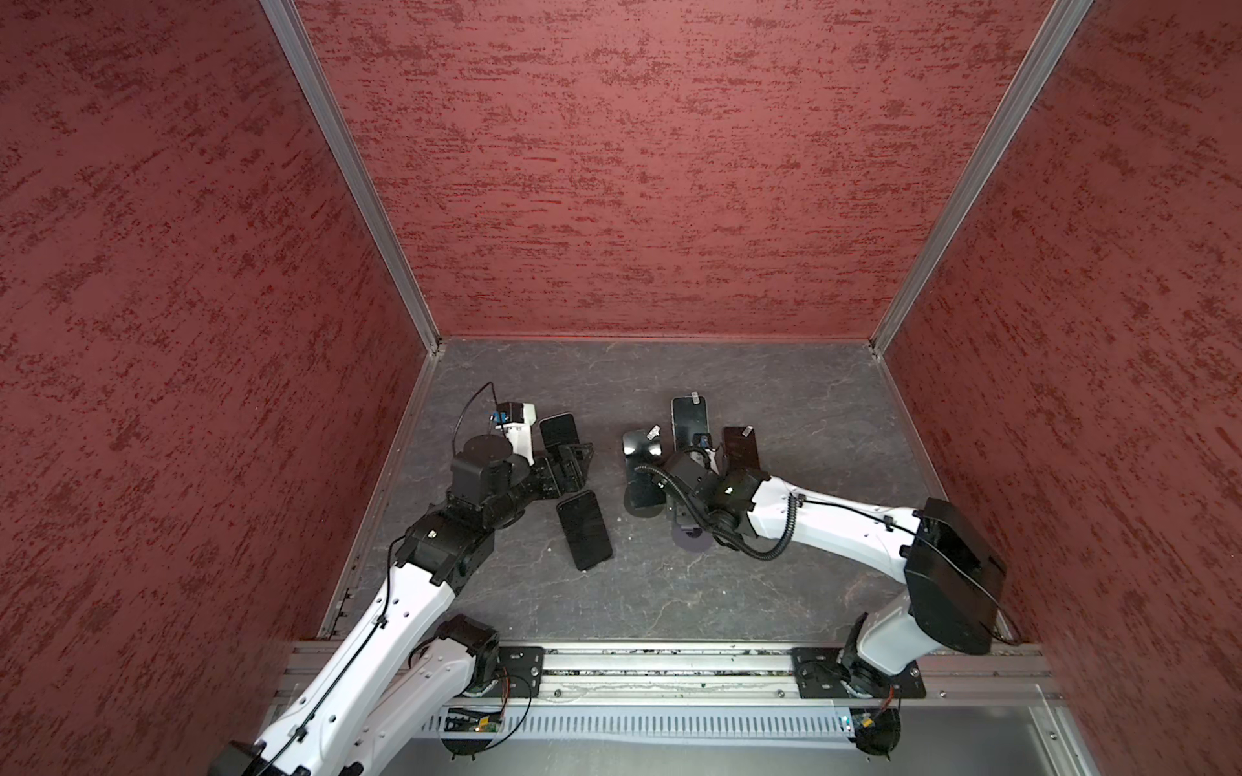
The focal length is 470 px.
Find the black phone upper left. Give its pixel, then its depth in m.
(554, 431), 0.912 m
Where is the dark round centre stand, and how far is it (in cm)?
(646, 512), 92.4 cm
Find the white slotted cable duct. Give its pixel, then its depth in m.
(480, 727), 0.729 m
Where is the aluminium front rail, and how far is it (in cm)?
(569, 670), 77.0 cm
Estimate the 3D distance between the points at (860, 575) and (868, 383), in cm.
48.9
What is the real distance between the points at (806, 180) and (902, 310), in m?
0.466
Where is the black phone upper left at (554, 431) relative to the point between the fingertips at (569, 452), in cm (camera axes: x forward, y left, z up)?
15.9, 5.2, 2.0
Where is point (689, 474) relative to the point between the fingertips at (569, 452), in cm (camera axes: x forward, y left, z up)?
-9.1, -18.3, -1.8
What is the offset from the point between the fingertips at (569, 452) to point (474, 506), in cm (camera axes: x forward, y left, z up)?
-20.8, 8.1, -3.2
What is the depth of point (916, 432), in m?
1.121
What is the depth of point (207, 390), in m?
0.614
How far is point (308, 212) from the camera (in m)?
0.802
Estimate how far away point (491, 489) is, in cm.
55.9
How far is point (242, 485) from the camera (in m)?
0.667
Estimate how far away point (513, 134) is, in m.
0.856
